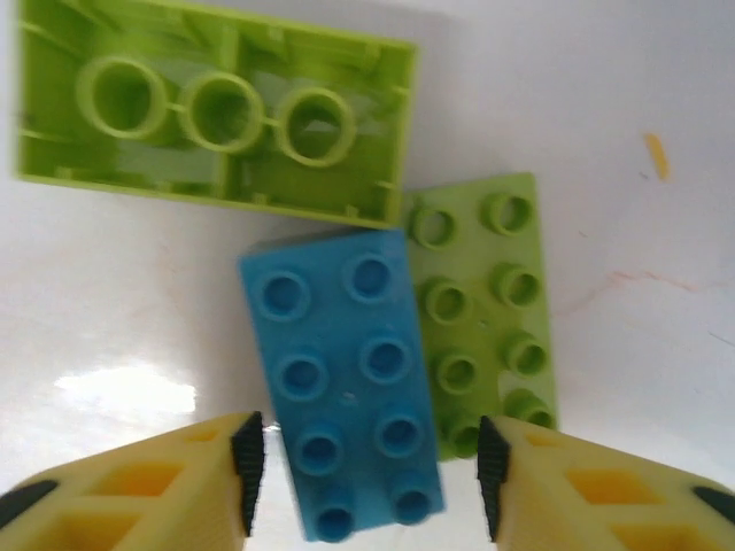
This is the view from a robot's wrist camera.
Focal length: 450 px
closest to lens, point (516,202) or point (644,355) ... point (516,202)
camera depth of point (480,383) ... 10 cm
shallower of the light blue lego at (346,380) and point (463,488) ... the light blue lego at (346,380)
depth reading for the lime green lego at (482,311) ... 10 cm
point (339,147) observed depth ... 8 cm
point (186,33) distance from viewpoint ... 8 cm
